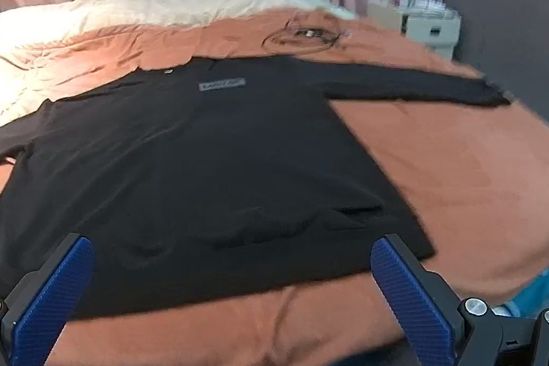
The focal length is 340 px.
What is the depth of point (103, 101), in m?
0.78
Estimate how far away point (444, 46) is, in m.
1.50
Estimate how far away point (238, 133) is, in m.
0.60
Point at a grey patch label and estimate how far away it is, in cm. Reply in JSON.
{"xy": [229, 81], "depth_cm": 81.2}
